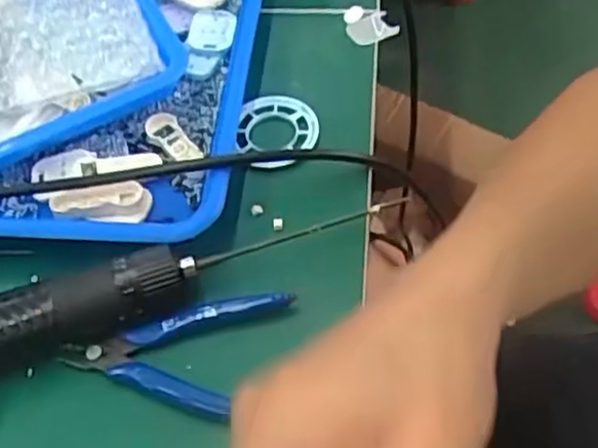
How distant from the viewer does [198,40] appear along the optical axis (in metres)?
0.509

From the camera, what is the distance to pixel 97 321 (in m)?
0.378

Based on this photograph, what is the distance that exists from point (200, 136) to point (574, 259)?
9.34 inches

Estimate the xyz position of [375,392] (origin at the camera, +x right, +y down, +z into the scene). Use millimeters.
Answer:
(26, 56, 237)

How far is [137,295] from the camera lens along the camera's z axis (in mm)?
374

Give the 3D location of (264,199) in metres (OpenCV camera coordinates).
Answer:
(-0.020, -0.014, 0.434)

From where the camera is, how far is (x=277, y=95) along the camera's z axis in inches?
18.80

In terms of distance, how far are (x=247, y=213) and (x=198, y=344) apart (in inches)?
3.51

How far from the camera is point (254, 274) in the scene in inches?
15.70

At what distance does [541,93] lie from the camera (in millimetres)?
1668

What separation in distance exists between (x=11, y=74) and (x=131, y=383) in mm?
209

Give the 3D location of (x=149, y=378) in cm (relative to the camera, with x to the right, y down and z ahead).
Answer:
(-7.5, 7.9, 37.0)

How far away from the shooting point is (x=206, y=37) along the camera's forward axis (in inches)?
19.93

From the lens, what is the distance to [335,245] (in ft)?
1.334

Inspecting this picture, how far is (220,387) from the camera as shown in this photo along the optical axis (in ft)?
1.243
